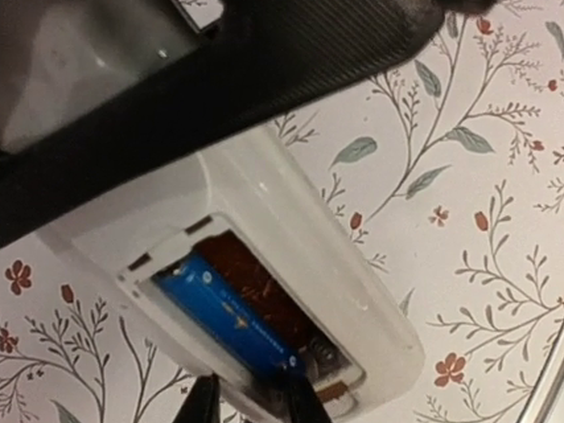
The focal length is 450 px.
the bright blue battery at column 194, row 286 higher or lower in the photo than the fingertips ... higher
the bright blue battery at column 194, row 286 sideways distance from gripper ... 1.1 cm left
